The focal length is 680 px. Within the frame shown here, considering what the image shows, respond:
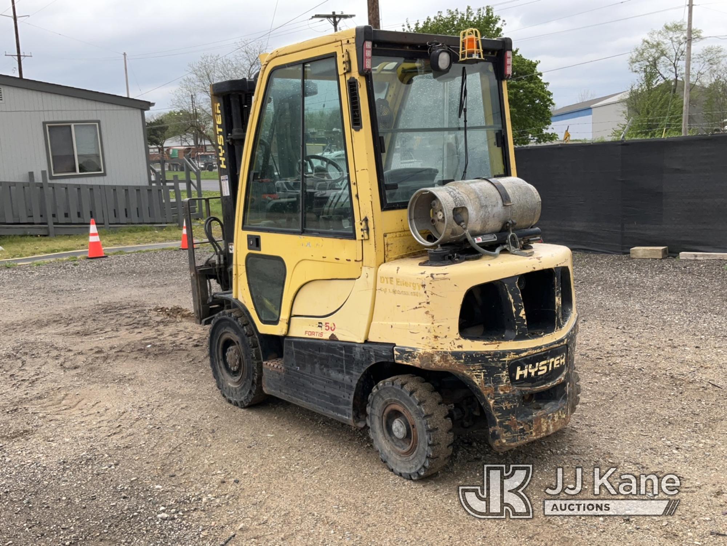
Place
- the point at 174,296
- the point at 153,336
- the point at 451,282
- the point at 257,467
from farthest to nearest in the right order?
the point at 174,296 > the point at 153,336 > the point at 257,467 > the point at 451,282

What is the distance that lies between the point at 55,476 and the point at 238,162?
2645 mm

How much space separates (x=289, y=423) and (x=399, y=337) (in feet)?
5.15

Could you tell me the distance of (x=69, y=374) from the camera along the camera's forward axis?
628 centimetres

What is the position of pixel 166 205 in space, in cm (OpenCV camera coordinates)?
(-533, -182, 1828)

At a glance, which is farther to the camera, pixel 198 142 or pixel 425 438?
pixel 198 142

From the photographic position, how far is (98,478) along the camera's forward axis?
4.23m

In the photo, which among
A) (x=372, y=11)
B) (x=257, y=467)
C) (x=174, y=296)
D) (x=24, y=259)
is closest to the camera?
(x=257, y=467)

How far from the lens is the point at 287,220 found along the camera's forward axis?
4520 millimetres

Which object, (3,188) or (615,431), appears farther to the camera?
(3,188)

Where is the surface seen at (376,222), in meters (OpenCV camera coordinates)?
(0.07, -0.29, 3.89)

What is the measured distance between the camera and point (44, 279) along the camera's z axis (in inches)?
443

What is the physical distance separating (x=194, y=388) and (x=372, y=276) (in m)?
2.55

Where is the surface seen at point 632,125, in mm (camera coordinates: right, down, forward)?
(16720, -9156, 42031)

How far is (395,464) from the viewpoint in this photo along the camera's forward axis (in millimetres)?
4098

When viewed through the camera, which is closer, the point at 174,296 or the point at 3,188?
the point at 174,296

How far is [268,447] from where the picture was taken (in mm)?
4586

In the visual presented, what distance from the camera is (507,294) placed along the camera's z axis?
382 cm

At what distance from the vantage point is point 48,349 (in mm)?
7066

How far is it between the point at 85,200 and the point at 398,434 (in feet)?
48.6

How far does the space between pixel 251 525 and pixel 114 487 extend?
3.35 feet

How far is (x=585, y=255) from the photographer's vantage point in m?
11.5

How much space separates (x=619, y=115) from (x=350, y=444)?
3161 inches
